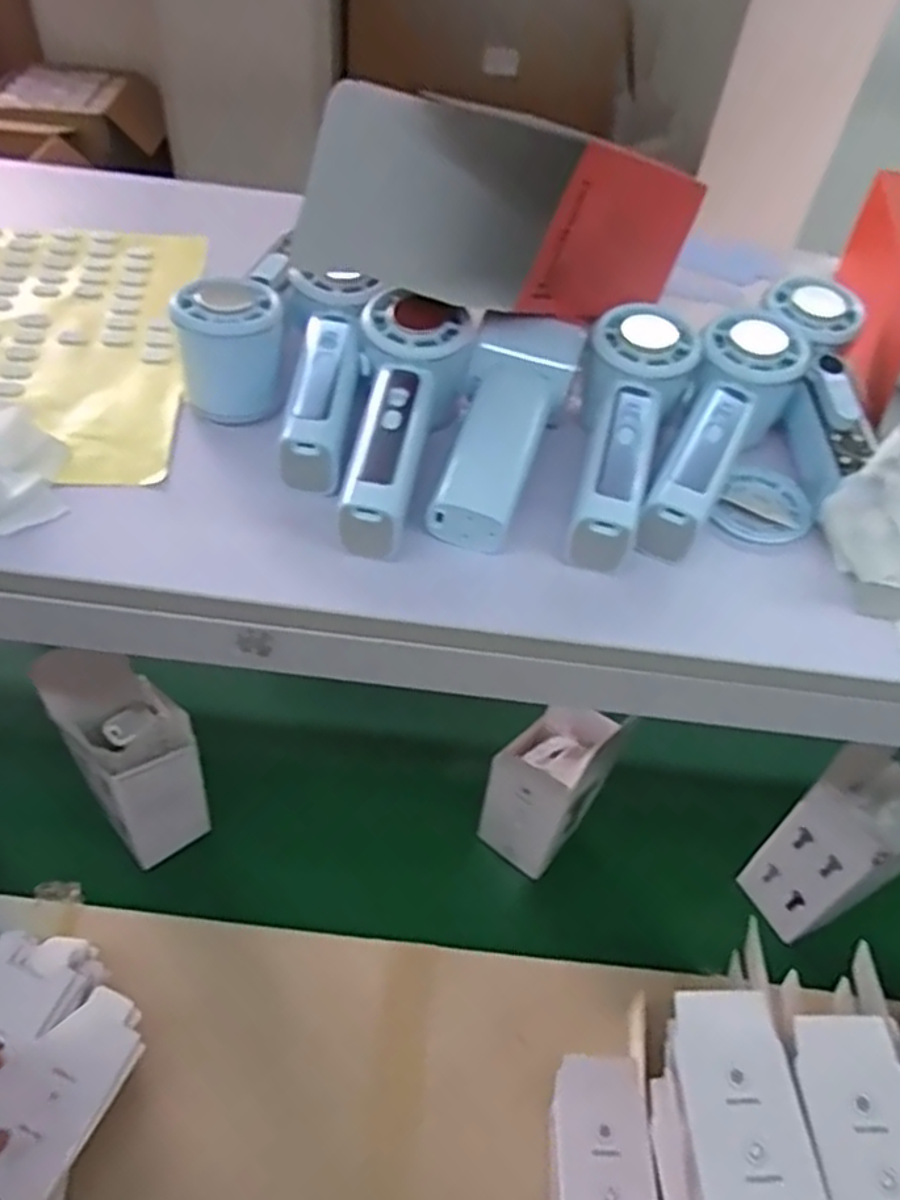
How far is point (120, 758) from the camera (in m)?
0.691
